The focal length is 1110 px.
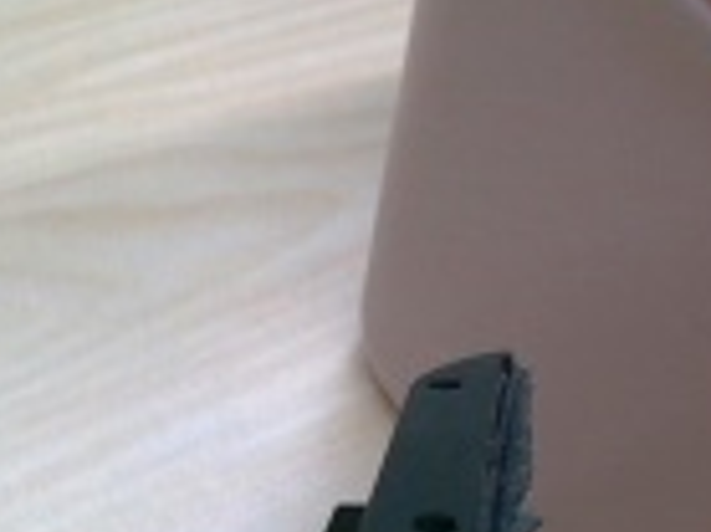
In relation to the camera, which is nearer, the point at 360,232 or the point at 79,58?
the point at 360,232

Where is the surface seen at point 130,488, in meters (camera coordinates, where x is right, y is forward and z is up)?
(-0.041, 0.213, -0.041)

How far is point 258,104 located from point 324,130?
17 mm

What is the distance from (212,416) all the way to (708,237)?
12.0cm

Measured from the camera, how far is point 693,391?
5.69 inches

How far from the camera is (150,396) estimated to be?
0.226 m

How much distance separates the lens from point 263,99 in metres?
0.286

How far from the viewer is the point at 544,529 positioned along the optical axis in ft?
0.617

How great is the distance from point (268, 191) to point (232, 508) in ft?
0.271

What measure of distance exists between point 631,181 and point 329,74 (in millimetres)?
162

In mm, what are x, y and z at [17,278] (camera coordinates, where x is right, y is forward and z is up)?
(-66, 241, -3)

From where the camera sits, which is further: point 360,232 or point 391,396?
point 360,232

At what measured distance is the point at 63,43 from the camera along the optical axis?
28.8cm

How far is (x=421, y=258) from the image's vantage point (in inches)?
7.81

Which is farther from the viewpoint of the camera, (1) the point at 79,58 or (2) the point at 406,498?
(1) the point at 79,58

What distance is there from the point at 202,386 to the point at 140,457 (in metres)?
0.020

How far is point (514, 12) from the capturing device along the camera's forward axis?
15.6cm

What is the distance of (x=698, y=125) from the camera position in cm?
12.9

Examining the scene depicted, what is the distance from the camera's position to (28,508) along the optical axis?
208mm

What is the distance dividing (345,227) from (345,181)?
15 mm

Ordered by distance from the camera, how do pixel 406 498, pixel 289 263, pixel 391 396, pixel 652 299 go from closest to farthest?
pixel 406 498
pixel 652 299
pixel 391 396
pixel 289 263

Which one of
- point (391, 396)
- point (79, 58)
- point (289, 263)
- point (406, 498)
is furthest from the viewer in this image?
point (79, 58)

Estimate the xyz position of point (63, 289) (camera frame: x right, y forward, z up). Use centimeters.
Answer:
(-5.8, 24.1, -0.5)
